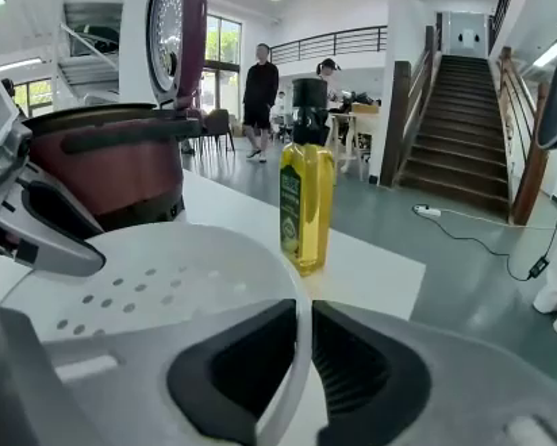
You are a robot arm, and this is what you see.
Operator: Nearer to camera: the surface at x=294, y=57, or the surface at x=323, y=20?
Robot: Depth-wise, of the surface at x=294, y=57 and the surface at x=323, y=20, the nearer is the surface at x=323, y=20.
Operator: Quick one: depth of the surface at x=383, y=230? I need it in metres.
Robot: The range from the camera to the surface at x=383, y=230 is 1.27m.
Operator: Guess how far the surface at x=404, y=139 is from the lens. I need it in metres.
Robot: The surface at x=404, y=139 lies at roughly 1.86m from the camera.
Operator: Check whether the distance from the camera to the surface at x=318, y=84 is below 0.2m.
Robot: Yep
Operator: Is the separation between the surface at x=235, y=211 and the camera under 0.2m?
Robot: Nope
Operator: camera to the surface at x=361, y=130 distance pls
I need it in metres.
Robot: The z-distance from the camera to the surface at x=361, y=130 is 2.01m.
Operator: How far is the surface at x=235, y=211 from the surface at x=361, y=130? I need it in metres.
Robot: The straight-line distance between the surface at x=235, y=211 and the surface at x=361, y=130 is 2.15m.
